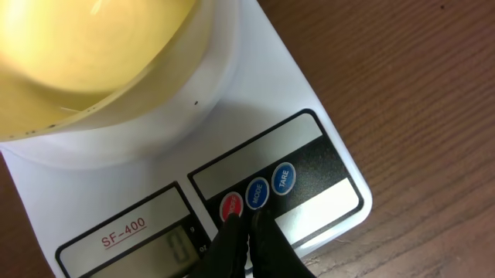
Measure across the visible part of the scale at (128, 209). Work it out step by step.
Physical span: about 15.0 cm
Opposite edges: (47, 260), (315, 95)
Apparent span = sqrt((315 - 47)^2 + (260 - 95)^2) = 315 px
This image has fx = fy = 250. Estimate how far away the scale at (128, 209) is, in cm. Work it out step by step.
Depth = focal length * physical span / apparent span = 250 * 15.0 / 315 = 11.9 cm
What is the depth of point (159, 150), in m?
0.117
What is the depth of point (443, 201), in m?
0.133
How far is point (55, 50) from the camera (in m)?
0.109
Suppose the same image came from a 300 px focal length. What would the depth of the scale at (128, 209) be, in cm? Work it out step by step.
Depth = focal length * physical span / apparent span = 300 * 15.0 / 315 = 14.3 cm
